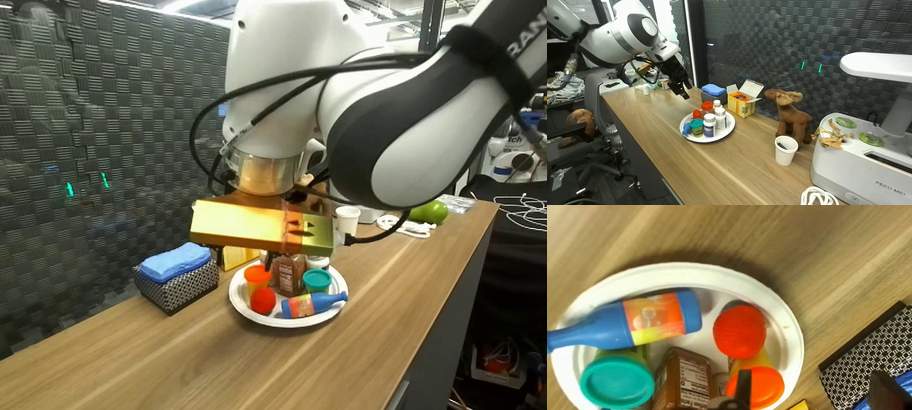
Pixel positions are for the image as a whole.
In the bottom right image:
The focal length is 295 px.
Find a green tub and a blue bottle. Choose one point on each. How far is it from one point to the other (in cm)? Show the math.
Green tub: pixel (617, 381), depth ≈ 21.7 cm
Blue bottle: pixel (619, 323), depth ≈ 20.3 cm
Offset across the image ≈ 4.2 cm
Depth offset = 21.7 − 20.3 = 1.4 cm
Straight-line distance = √(offset across the image² + depth offset²) = √(4.2² + 1.4²) = 4.4 cm
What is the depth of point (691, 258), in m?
0.224
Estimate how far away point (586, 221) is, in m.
0.194
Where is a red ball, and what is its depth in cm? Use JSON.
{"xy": [739, 331], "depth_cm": 23.1}
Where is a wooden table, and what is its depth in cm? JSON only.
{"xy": [821, 246], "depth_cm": 23.8}
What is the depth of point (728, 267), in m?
0.235
